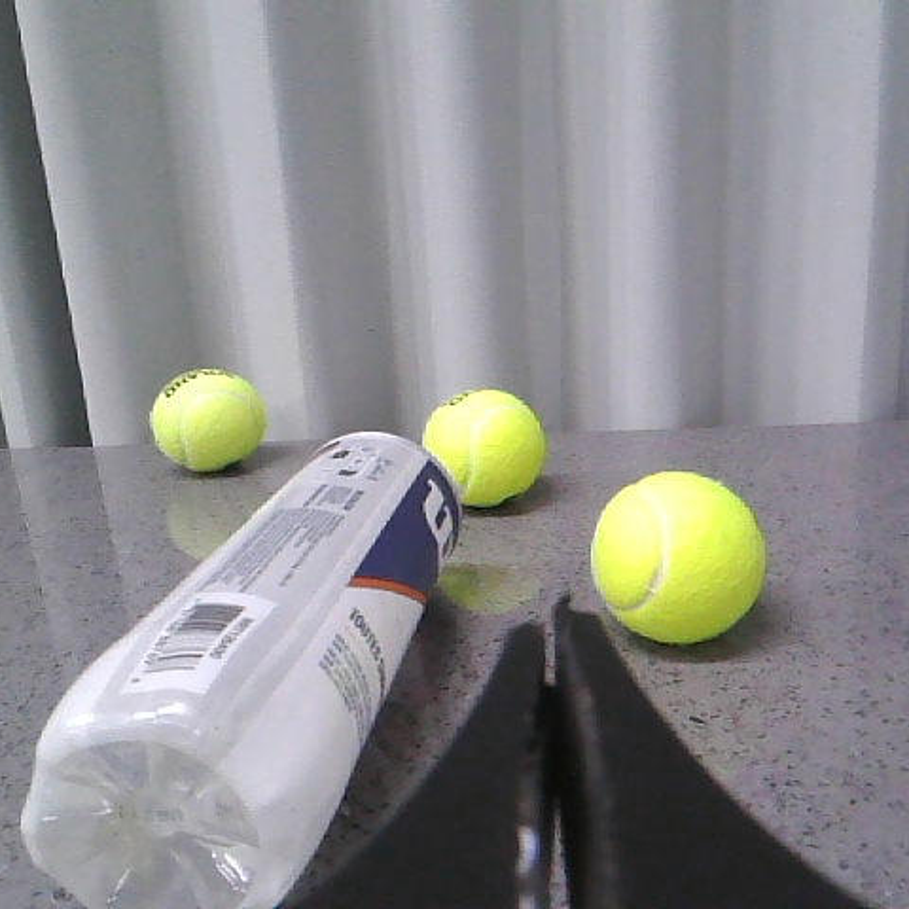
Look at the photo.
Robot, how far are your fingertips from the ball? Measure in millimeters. roughly 223 mm
